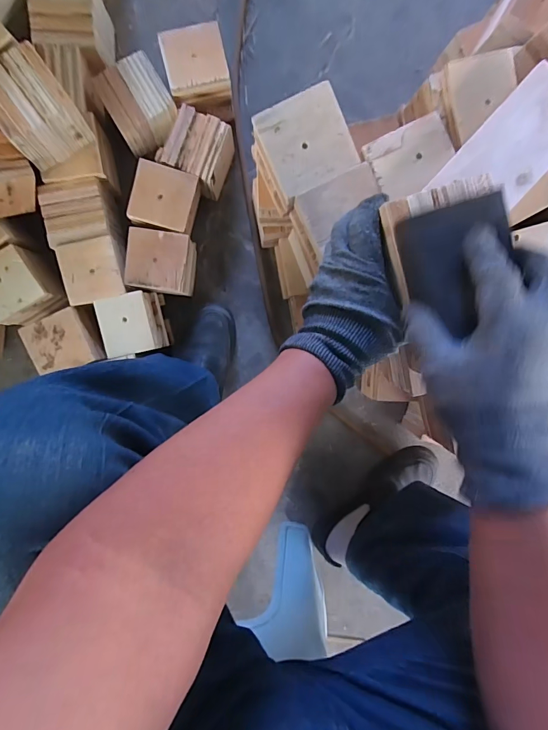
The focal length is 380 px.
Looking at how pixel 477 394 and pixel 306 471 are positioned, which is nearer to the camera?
pixel 477 394

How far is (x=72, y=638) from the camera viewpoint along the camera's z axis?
154 millimetres

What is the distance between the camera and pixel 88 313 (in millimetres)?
615

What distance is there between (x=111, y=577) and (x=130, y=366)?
0.261 metres

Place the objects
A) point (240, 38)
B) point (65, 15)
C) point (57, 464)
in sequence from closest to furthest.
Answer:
point (57, 464), point (65, 15), point (240, 38)

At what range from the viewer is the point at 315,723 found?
296mm

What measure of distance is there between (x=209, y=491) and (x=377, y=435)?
581mm

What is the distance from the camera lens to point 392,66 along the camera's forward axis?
682 mm

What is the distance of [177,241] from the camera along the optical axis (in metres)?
0.589

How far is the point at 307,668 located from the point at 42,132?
715mm

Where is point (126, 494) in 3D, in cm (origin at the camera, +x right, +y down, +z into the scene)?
(-8.3, 7.2, 21.4)

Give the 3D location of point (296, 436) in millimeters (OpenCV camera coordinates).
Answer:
(17, 54, 287)

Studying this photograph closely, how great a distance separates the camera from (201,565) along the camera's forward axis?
209mm

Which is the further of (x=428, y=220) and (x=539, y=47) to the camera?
(x=539, y=47)

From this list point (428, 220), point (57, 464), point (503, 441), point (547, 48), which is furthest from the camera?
point (547, 48)

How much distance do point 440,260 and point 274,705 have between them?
0.376 metres

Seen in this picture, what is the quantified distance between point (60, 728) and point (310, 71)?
2.795ft

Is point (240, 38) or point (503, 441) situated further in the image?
point (240, 38)

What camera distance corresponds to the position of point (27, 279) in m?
0.588

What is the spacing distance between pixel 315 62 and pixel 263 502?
29.81 inches

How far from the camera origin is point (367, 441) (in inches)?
29.49

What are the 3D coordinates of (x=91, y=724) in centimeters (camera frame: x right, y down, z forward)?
(-6.5, 12.7, 13.6)

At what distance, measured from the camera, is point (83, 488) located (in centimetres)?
22.1
